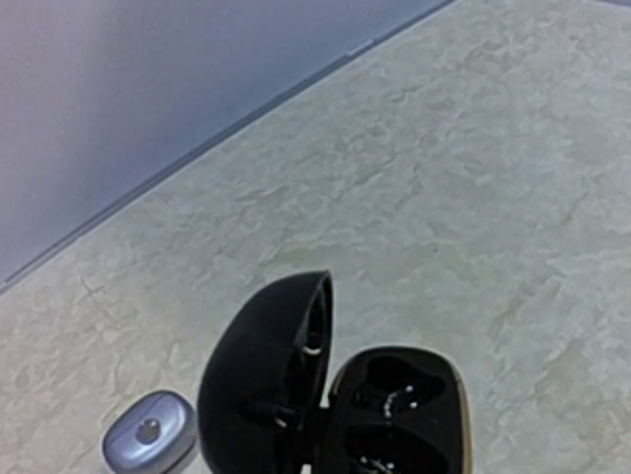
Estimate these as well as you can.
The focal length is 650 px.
In camera coordinates, the spot at pixel column 626, row 455 has a depth of 30.3 centimeters.
Looking at the spot at pixel column 495, row 68 and the spot at pixel column 380, row 473, what sits nearer the lens is the spot at pixel column 380, row 473.
The direct distance between the spot at pixel column 307, row 284 and the spot at pixel column 616, row 79 works out to 58.7 centimeters.
Measured in 3D, the distance from the spot at pixel column 68, row 114 to the spot at pixel column 626, row 455 is 54.0 centimeters.
The spot at pixel column 307, row 284 has a depth from the camera of 11.0 centimeters.
Comparing how far the spot at pixel column 68, row 114 and the spot at pixel column 332, row 68 are from the camera, the farther is the spot at pixel column 332, row 68.
The distance of the spot at pixel column 332, row 68 from the spot at pixel column 380, row 473 is about 71.9 centimeters.
